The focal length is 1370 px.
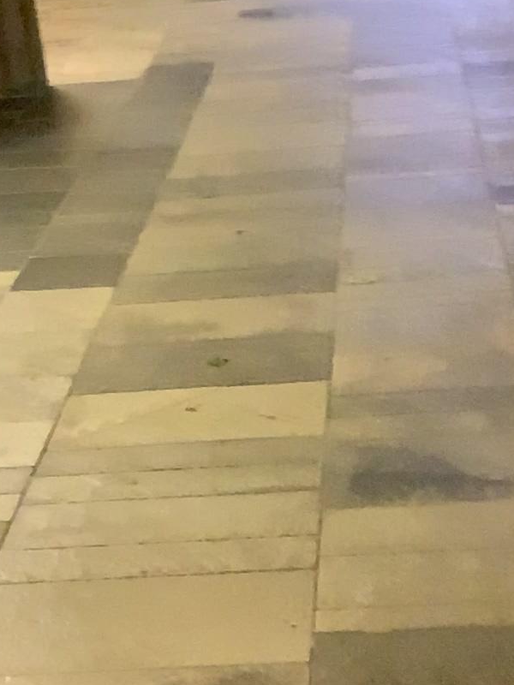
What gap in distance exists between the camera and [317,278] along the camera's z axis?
3.59 m

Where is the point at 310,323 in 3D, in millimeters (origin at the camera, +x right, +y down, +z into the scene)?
(133, -47, 3344)

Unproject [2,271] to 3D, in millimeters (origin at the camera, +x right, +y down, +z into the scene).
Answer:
(-710, -198, 3853)

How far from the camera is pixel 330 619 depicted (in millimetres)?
2295

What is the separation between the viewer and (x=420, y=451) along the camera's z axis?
275 centimetres

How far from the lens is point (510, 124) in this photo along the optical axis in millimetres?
4605

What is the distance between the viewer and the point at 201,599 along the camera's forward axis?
2.38 metres

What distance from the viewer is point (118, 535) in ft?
8.49

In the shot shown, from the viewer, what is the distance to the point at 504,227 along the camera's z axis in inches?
149

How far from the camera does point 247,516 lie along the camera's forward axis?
260cm

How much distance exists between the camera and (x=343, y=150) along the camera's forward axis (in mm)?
4547
